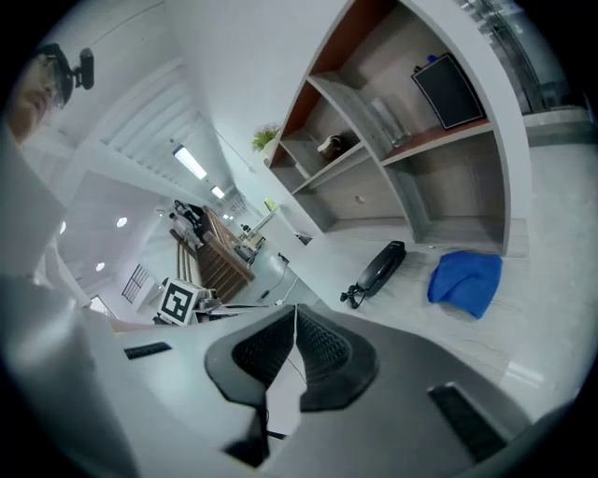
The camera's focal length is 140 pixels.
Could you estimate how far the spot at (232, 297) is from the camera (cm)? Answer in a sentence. The camera is 263 cm from the spot at (232, 297).
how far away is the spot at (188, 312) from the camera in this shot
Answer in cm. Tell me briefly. 17 cm from the camera.
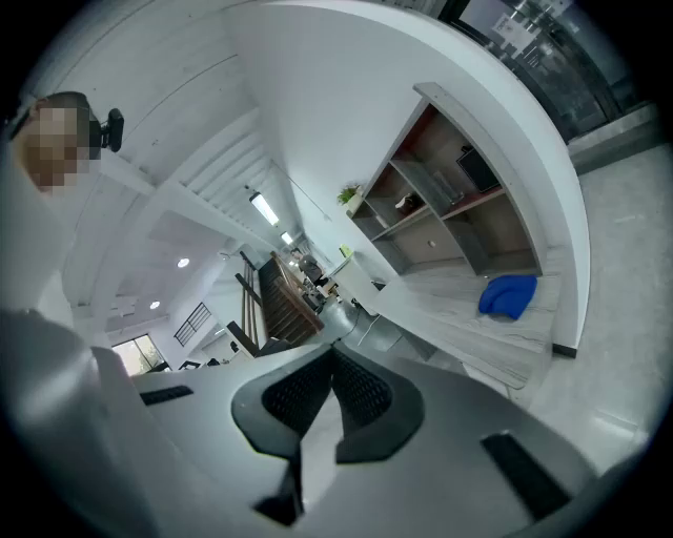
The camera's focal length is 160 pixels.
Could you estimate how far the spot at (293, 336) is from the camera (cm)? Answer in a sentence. The camera is 301 cm from the spot at (293, 336).
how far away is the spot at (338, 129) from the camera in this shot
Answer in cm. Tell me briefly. 72 cm from the camera.
